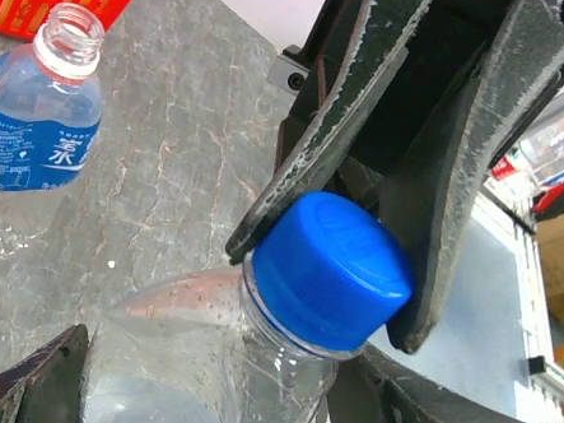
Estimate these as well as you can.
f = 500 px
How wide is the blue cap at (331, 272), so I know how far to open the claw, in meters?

0.027 meters

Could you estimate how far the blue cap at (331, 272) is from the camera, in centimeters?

8.9 centimeters

